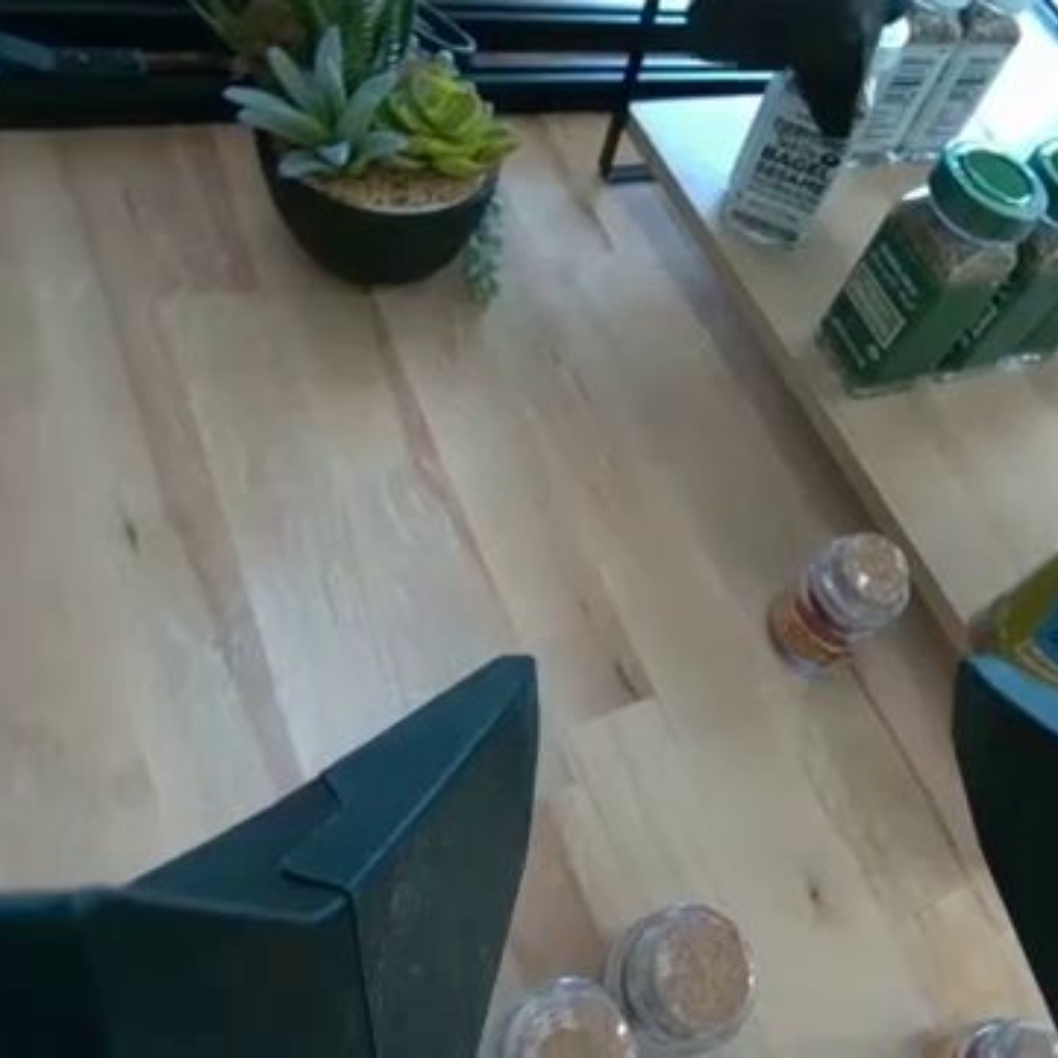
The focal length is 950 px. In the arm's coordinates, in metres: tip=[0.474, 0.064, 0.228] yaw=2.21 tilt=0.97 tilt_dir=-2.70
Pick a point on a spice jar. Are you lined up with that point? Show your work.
Spice jar: at (850, 598)
Where the gripper would land if lowered vertically: (483, 983)
Error right in the image ≈ 0.116 m
Error up in the image ≈ 0.131 m
Image right, in the arm's axes = (cos(yaw), sin(yaw)) = (cos(2.21), sin(2.21)) = (-0.597, 0.803)
Image up, in the arm's axes = (-sin(yaw), cos(yaw)) = (-0.803, -0.597)
Move = error right × image right + error up × image up = 0.116 × (-0.597, 0.803) + 0.131 × (-0.803, -0.597) = (-0.174, 0.015) m
Goal = tip + move = (0.474, 0.064) + (-0.174, 0.015) = (0.300, 0.079) m
Distance to move = √((-0.174)² + 0.015²) = 0.175 m
Lined up (within 0.02 m)? 0.175 ≥ 0.02, so no
